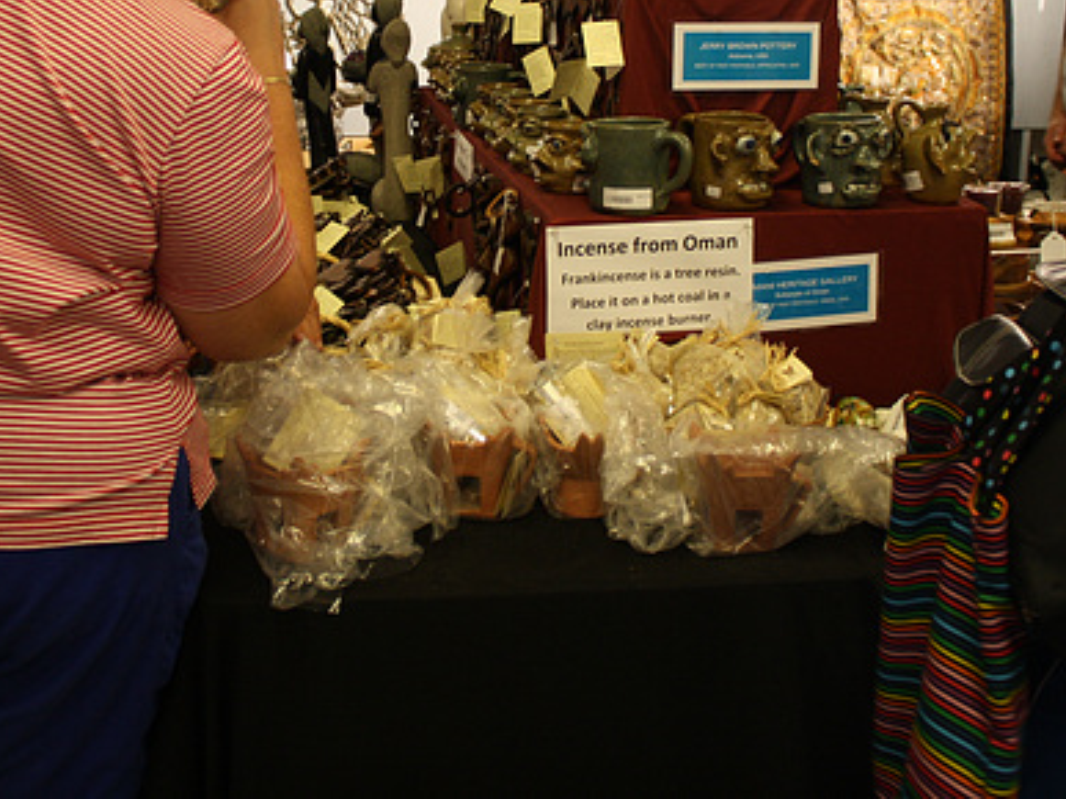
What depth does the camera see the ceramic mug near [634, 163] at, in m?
2.38
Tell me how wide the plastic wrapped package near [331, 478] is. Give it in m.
0.25
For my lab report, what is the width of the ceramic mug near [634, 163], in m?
0.13
